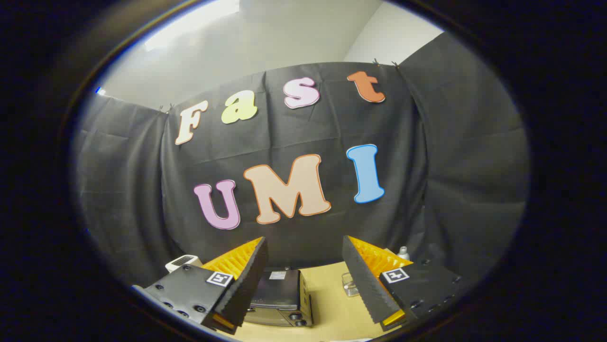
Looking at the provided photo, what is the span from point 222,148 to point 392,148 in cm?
89.3

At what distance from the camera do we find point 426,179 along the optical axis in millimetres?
738

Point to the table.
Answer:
[332, 308]

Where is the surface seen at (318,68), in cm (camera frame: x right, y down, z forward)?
(7.1, -77.3, 73.1)

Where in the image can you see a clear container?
(349,284)

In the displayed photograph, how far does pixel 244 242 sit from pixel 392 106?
120.4cm

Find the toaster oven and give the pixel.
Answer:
(280,297)

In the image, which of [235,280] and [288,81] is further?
[288,81]

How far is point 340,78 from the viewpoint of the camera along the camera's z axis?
2.385 feet

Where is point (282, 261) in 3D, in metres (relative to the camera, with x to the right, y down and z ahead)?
(-0.132, 0.514, 0.715)

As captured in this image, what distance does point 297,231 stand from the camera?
709 mm

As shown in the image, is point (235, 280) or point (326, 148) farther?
point (326, 148)

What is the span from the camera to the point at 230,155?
2.354 ft

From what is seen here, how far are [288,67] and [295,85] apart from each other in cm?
20.7

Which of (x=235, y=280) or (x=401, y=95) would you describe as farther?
(x=401, y=95)

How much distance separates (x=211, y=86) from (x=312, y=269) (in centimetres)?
152.0

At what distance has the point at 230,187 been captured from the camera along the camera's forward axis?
70.9 centimetres

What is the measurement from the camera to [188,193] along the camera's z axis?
0.72 meters

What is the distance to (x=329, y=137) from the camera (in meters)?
0.71

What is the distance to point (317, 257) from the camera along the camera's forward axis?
71.1 cm
